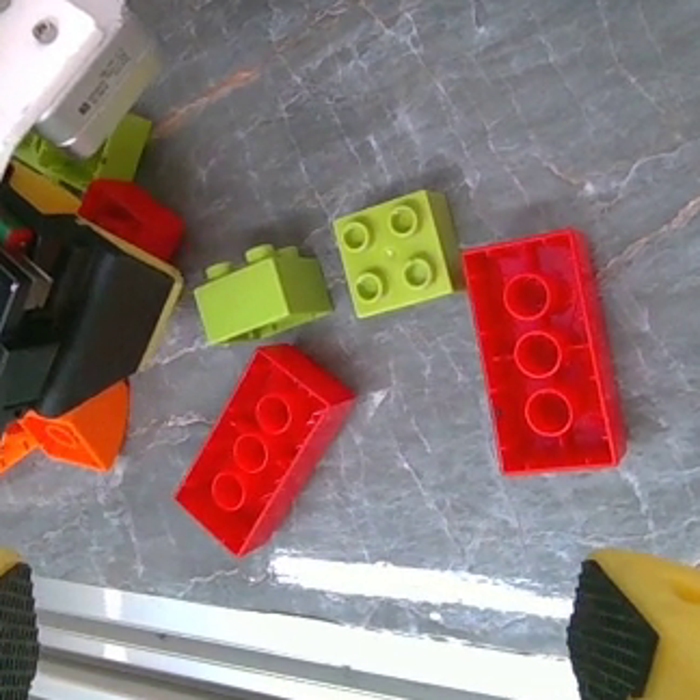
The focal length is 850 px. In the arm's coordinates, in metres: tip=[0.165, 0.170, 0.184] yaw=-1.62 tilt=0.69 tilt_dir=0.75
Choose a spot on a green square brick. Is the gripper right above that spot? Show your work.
Green square brick: at (119, 158)
Where the gripper would land: (589, 404)
Error right in the picture ~ -0.166 m
Error up in the picture ~ 0.077 m
Picture right, in the arm's axes = (cos(yaw), sin(yaw)) = (cos(-1.62), sin(-1.62)) = (-0.049, -0.999)
Picture up, in the arm's axes = (-sin(yaw), cos(yaw)) = (0.999, -0.049)
Move = error right * picture right + error up * picture up = -0.166 * (-0.049, -0.999) + 0.077 * (0.999, -0.049) = (0.085, 0.162) m
Goal = tip + move = (0.165, 0.170) + (0.085, 0.162) = (0.250, 0.332) m
Length of the move = sqrt(0.085**2 + 0.162**2) = 0.183 m
Lined up (within 0.02 m)? 0.183 >= 0.02, so no
